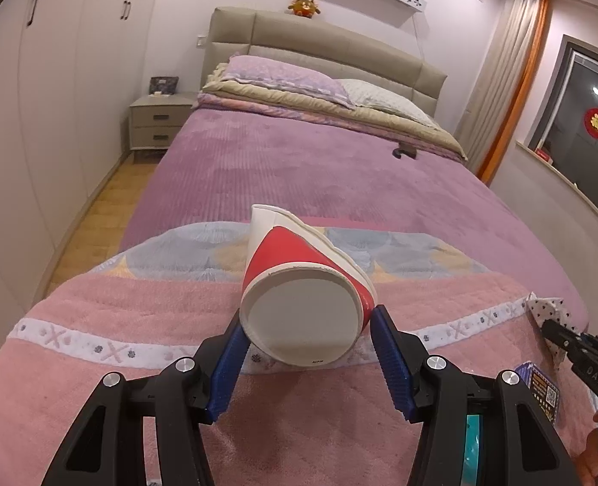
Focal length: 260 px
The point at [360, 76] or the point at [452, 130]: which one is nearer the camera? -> The point at [360, 76].
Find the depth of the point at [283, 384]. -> ~0.124 m.
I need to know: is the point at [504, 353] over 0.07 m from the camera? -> Yes.
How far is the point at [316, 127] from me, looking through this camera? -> ~1.148 m.
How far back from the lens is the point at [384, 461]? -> ~0.100 m.
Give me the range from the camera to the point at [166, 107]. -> ~1.399 m.
